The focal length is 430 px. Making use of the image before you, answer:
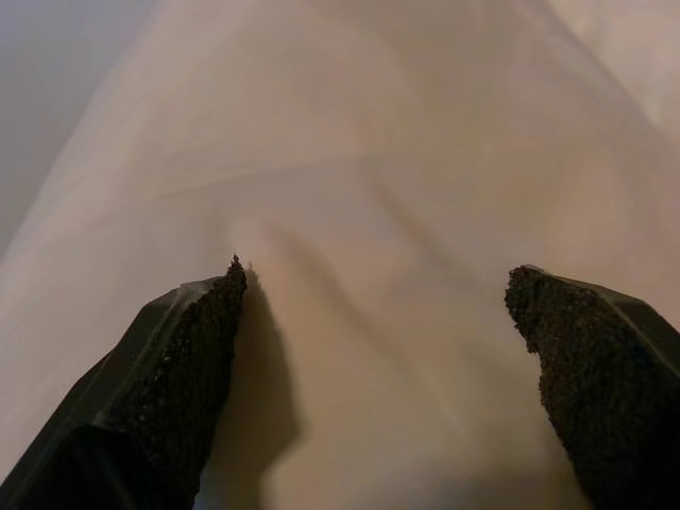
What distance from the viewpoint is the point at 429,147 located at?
0.431 ft

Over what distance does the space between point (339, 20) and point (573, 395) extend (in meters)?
0.140

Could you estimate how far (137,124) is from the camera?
0.144 m

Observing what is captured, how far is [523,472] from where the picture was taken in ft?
0.278

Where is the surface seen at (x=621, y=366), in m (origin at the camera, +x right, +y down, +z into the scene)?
(0.045, 0.019, 0.069)

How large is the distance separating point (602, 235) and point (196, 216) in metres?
0.113

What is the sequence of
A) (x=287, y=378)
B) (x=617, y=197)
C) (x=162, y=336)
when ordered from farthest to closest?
1. (x=617, y=197)
2. (x=287, y=378)
3. (x=162, y=336)

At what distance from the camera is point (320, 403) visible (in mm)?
90

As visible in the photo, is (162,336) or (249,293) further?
(249,293)

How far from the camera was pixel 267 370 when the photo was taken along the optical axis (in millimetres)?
96

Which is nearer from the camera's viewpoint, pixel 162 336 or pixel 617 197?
pixel 162 336

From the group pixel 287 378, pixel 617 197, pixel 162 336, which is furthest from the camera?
pixel 617 197

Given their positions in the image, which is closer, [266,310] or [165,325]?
[165,325]

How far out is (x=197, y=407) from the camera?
7.6 centimetres

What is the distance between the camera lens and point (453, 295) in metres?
0.106

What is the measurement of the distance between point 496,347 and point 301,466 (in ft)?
0.167

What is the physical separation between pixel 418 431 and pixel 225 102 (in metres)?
0.117

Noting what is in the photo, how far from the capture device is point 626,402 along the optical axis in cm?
6.7

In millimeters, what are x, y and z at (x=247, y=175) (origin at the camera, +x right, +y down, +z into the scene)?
(-28, -22, 128)

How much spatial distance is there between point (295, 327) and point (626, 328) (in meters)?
0.065

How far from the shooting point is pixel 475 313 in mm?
104

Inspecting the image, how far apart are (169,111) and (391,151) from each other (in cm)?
7.6

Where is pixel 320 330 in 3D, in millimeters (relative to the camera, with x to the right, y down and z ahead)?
(-5, 19, 100)
